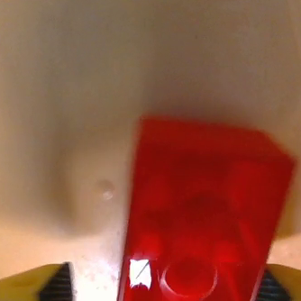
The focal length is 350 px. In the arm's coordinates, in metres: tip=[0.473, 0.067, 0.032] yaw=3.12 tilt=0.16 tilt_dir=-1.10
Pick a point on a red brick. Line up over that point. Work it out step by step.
Red brick: pixel (200, 237)
Going straight down, the gripper lands at: (162, 281)
Error right in the image ≈ 0.009 m
Error up in the image ≈ 0.021 m
Image right, in the arm's axes = (cos(yaw), sin(yaw)) = (cos(3.12), sin(3.12)) = (-1.000, 0.022)
Image up, in the arm's axes = (-sin(yaw), cos(yaw)) = (-0.022, -1.000)
Move = error right × image right + error up × image up = 0.009 × (-1.000, 0.022) + 0.021 × (-0.022, -1.000) = (-0.009, -0.021) m
New position = tip + move = (0.473, 0.067) + (-0.009, -0.021) = (0.464, 0.046) m
Distance to move = √((-0.009)² + (-0.021)²) = 0.023 m
Already lined up (within 0.02 m)? 0.023 ≥ 0.02, so no
